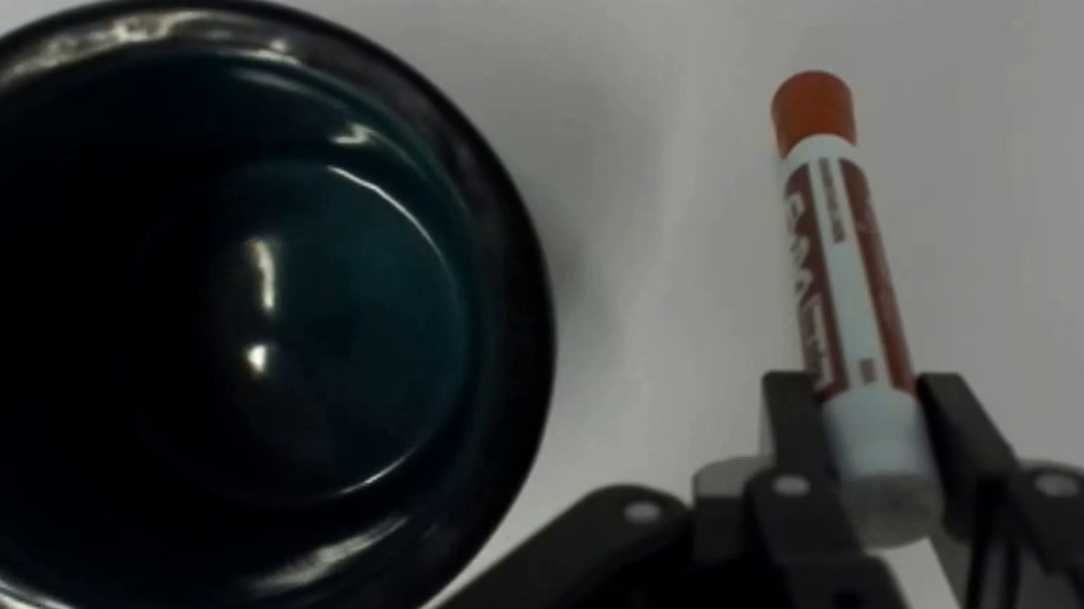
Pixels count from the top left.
From this photo, how wide is the marker at pixel (x=842, y=267) (m)?

0.017 m, roughly.

Find the distance between the marker at pixel (x=842, y=267) and the camera. I need it in m.

Looks like 0.180 m.

